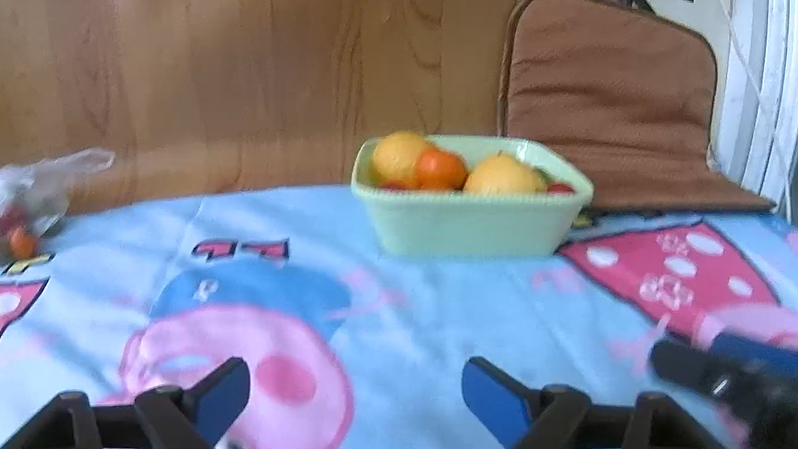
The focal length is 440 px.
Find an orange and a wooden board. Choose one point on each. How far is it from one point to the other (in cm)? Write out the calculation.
Orange: at (441, 170), depth ≈ 31.0 cm
Wooden board: at (224, 23), depth ≈ 38.9 cm
Difference in the image plane ≈ 26.6 cm
Depth difference = 38.9 − 31.0 = 7.9 cm
Straight-line distance = √(difference in the image plane² + depth difference²) = √(26.6² + 7.9²) = 27.7 cm
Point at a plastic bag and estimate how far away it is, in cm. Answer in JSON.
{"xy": [20, 207], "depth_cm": 33.0}
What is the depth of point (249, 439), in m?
0.180
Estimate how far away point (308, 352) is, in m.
0.230
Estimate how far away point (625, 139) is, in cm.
48.7
